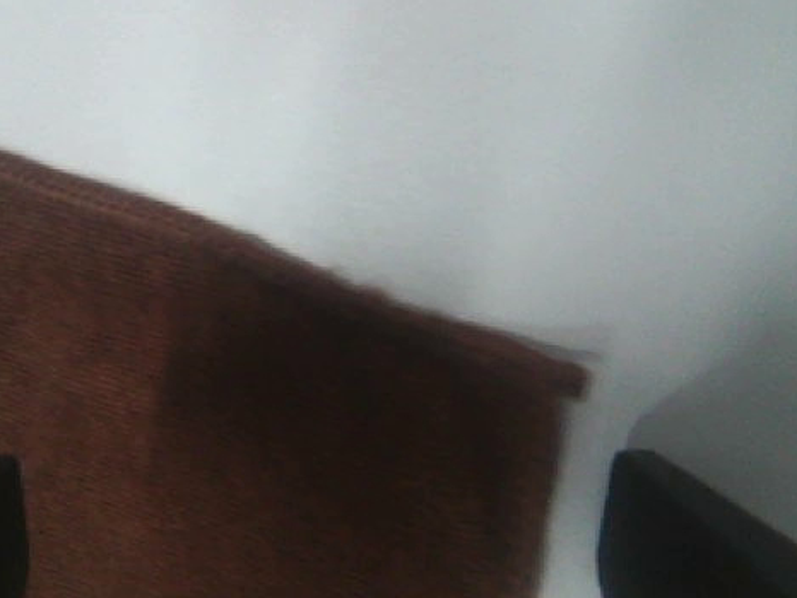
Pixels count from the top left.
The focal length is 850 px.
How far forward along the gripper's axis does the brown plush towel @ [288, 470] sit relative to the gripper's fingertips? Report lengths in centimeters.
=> The approach-axis offset between the TCP and the brown plush towel @ [288, 470] is 1.1 cm.
